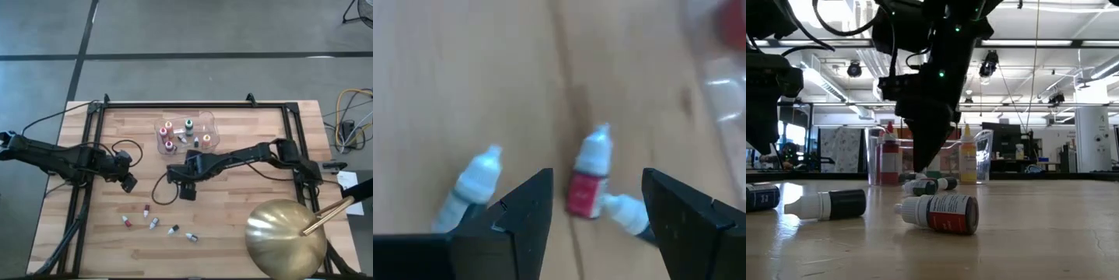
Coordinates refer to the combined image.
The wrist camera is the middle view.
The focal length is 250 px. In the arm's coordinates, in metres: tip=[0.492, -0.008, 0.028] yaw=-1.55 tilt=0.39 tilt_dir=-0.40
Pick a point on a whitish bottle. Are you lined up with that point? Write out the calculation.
Whitish bottle: at (475, 185)
Where the gripper would land: (594, 176)
Offset right in the image ≈ -0.056 m
Offset up in the image ≈ -0.003 m
Image right, in the arm's axes = (cos(yaw), sin(yaw)) = (cos(-1.55), sin(-1.55)) = (0.021, -1.000)
Image up, in the arm's axes = (-sin(yaw), cos(yaw)) = (1.000, 0.021)
Move = offset right × image right + offset up × image up = -0.056 × (0.021, -1.000) + (-0.003) × (1.000, 0.021) = (-0.004, 0.056) m
Target = tip + move = (0.492, -0.008) + (-0.004, 0.056) = (0.488, 0.048) m
Distance to move = √((-0.004)² + 0.056²) = 0.056 m
Lined up (within 0.02 m)? 0.056 ≥ 0.02, so no
